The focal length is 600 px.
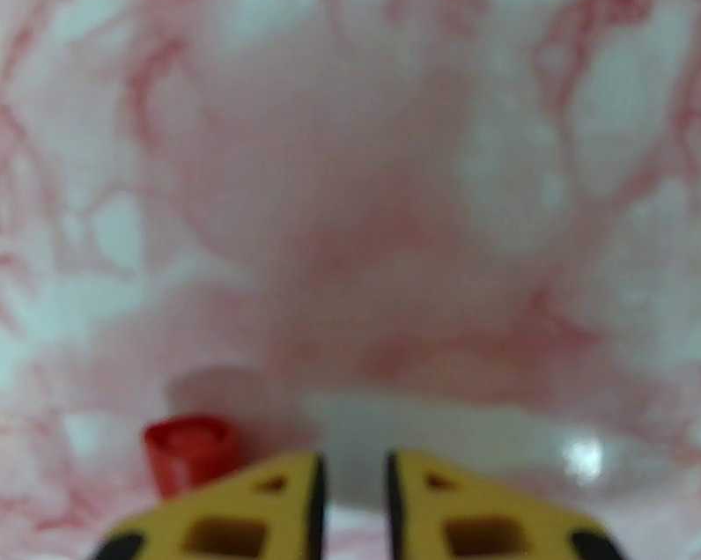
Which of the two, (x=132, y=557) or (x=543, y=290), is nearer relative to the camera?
(x=132, y=557)

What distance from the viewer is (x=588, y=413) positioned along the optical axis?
0.323ft

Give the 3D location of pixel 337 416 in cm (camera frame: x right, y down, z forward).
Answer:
(-0.2, 2.5, 10.4)

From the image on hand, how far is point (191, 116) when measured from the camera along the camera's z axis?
0.094m

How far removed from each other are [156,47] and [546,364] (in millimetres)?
87

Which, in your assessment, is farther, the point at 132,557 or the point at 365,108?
the point at 365,108

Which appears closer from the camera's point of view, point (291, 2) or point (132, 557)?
point (132, 557)

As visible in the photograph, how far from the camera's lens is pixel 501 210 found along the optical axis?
92 millimetres

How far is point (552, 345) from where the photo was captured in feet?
0.316

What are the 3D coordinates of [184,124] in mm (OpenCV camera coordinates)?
(-28, -26, 95)

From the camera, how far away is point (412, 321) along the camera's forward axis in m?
0.098

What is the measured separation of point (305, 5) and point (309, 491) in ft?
0.246

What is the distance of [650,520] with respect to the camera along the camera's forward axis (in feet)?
0.337

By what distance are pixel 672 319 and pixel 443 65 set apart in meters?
0.060

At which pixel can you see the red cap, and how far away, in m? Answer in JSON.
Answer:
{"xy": [191, 448], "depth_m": 0.097}

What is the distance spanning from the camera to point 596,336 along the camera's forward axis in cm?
9.5

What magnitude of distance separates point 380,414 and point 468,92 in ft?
0.186

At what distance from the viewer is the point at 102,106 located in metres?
0.096
